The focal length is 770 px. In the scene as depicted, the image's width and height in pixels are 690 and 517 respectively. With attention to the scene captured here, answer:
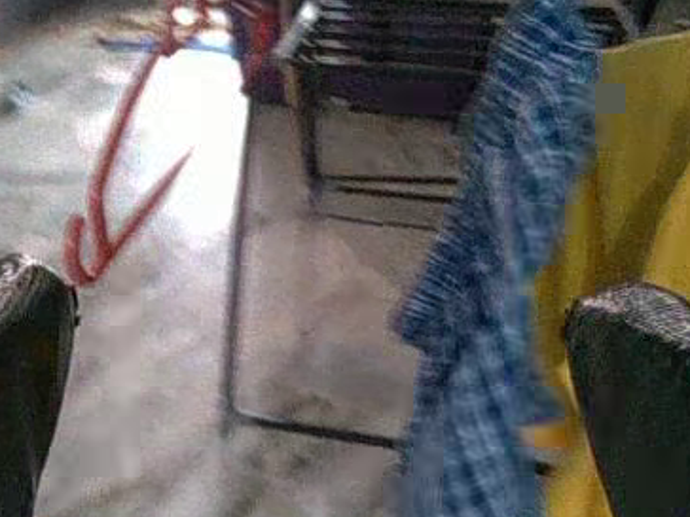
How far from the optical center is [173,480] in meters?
1.086

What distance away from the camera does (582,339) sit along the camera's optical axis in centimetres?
10.4

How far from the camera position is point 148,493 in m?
1.064

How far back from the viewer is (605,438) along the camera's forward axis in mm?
96

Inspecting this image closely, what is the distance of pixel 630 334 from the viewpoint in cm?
9.2

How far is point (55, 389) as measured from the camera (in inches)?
3.54

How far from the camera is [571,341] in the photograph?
0.108m

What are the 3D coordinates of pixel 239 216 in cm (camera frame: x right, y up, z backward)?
(-15.3, 5.9, -110.8)

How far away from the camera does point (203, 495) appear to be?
106.8 centimetres

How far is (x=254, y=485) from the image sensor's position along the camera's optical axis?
108.8 cm
